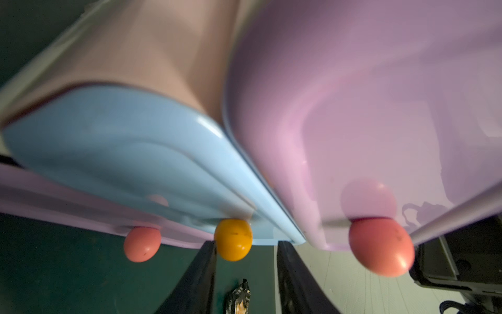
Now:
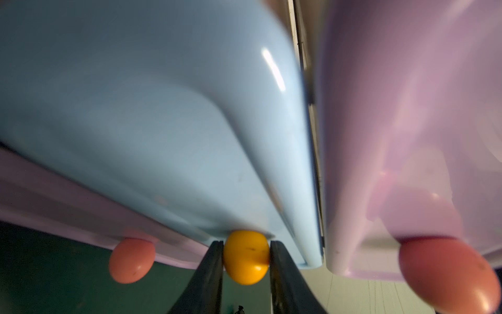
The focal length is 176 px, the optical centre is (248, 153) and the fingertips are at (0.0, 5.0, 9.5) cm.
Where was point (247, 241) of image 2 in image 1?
[231, 228]
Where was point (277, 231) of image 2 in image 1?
[258, 219]
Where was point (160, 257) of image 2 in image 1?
[166, 240]
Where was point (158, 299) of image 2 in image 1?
[169, 277]
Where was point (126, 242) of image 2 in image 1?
[135, 230]
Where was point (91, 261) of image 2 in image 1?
[110, 246]
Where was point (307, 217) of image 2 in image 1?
[273, 210]
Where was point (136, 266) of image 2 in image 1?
[146, 248]
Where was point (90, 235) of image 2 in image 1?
[107, 226]
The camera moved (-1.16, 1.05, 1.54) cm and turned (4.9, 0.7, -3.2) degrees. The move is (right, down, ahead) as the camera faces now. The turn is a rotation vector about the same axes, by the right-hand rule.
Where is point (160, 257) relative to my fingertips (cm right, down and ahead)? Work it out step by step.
Same point in image 1: (166, 240)
Lens distortion: small
With the camera's turn undone = (166, 240) rotated by (-4.9, -0.7, 3.2) degrees = (154, 255)
Disparity in x = 154 − 160 = -6 px, too small to triangulate
Depth ≈ 14.2 cm
Right of the camera ≈ -7.2 cm
Down from the camera ≈ 7.9 cm
Offset = (right, down, depth) − fingertips = (-7.2, 7.9, 14.2) − (0.0, 5.0, 9.5) = (-7.2, 2.9, 4.7) cm
If I closed now, would that point be between the fingertips? no
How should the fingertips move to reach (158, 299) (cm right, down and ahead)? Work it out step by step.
Same point in image 1: (169, 277)
Lens distortion: small
With the camera's turn undone = (169, 277) rotated by (-4.9, -0.7, 3.2) degrees = (153, 297)
Disparity in x = 153 − 158 = -5 px, too small to triangulate
Depth ≈ 15.5 cm
Right of the camera ≈ -8.0 cm
Down from the camera ≈ 12.1 cm
Offset = (right, down, depth) − fingertips = (-8.0, 12.1, 15.5) − (0.0, 5.0, 9.5) = (-8.0, 7.1, 6.0) cm
If I closed now, would that point be between the fingertips? no
